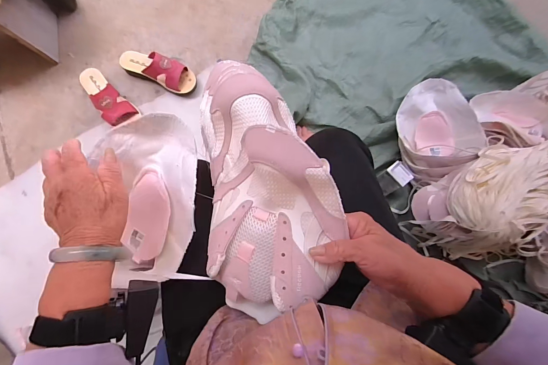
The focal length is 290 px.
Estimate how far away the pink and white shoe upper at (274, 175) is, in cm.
31.9
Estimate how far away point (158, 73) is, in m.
0.79
